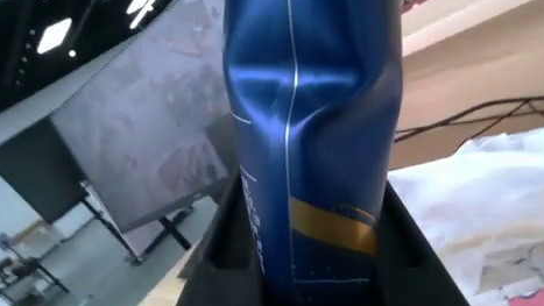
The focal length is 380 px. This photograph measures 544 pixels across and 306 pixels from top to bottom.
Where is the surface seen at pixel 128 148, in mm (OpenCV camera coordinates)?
(-256, -8, 688)

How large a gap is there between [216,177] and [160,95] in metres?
0.162

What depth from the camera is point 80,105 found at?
693 mm

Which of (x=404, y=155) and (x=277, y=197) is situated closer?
(x=277, y=197)

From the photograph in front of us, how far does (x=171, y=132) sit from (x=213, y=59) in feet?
0.504

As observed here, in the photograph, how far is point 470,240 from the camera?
0.321 m

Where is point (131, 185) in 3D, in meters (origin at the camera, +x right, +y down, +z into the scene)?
(-0.265, 0.062, 0.719)

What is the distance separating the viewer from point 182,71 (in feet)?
1.943

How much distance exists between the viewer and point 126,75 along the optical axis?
630 mm

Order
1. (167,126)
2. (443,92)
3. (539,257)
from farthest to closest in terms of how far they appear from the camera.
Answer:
(167,126) > (443,92) > (539,257)

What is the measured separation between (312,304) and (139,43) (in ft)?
1.963

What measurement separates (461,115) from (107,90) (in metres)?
0.558

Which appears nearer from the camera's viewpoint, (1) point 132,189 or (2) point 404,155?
(2) point 404,155

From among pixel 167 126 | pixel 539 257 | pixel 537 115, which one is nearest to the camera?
pixel 539 257

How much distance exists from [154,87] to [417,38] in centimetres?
40.8

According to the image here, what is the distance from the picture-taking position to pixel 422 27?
0.391 meters

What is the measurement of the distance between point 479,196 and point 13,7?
16.264 feet

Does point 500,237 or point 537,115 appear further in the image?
point 537,115

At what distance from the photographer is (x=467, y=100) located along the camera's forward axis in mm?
507

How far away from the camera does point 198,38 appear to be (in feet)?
1.835

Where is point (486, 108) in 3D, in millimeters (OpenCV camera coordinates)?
(279, -57, 497)

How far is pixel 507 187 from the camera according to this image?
0.958 ft

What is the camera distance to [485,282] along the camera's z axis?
30.9 cm
